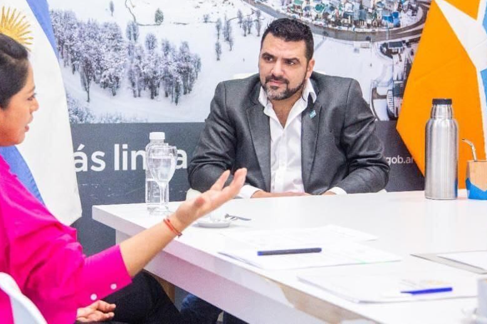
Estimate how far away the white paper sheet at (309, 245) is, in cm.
163.6
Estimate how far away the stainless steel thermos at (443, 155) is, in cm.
252.1
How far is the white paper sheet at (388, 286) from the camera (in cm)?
128.5
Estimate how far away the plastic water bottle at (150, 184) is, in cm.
232.4
